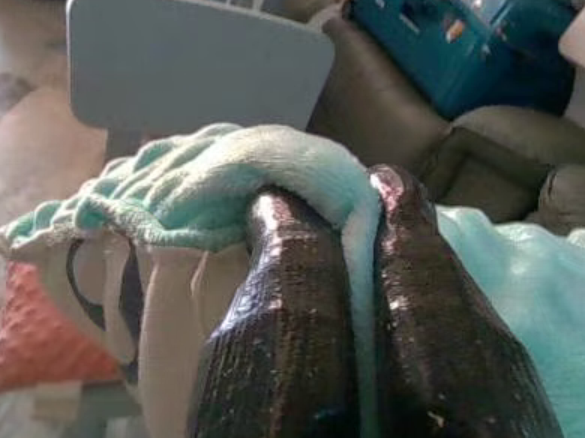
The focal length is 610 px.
Query: Please determine how far apart the point at column 297, row 164 and the point at column 164, row 359 are.
(A) 0.022 m (B) 0.072 m (C) 0.033 m (D) 0.048 m
Result: D
Query: depth of the point at column 297, row 164
(A) 0.459 m (B) 1.007 m (C) 0.095 m (D) 0.209 m
Result: C
Query: Roughly how far is the point at column 396, row 338 from the point at column 582, row 29 in the actual scene?
(A) 1.192 m (B) 2.066 m
Result: A
Query: Which is at a greater distance from the camera, the point at column 582, row 29 or the point at column 173, row 239?
(A) the point at column 173, row 239 (B) the point at column 582, row 29
Result: B
Query: depth of the point at column 396, row 338
(A) 0.039 m (B) 0.065 m (C) 0.108 m (D) 0.023 m
Result: B
Query: Camera distance of the point at column 164, row 359?
(A) 0.118 m (B) 0.067 m
Result: A
